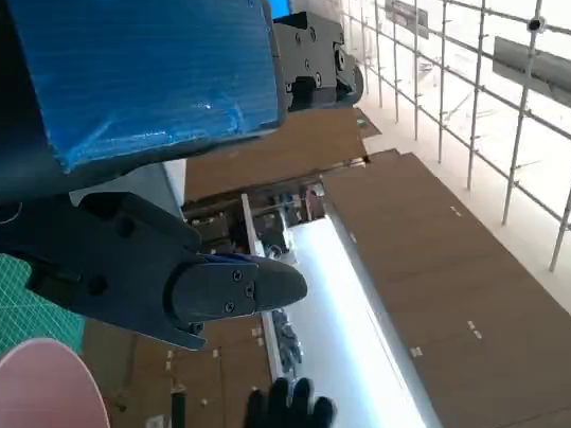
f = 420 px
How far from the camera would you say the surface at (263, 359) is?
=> Depth: 89.4 inches.
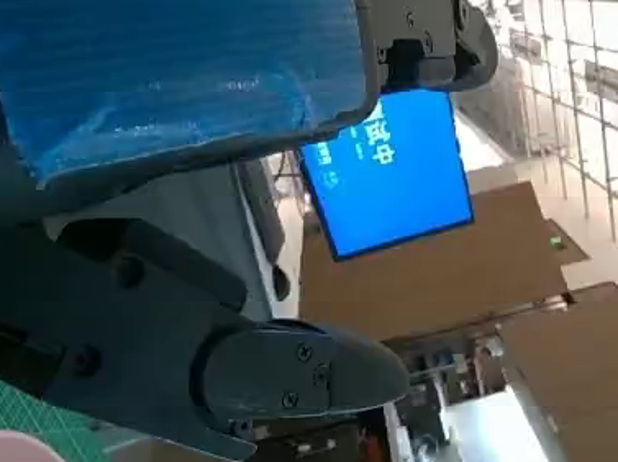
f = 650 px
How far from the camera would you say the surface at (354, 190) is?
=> Depth: 59.3 inches.
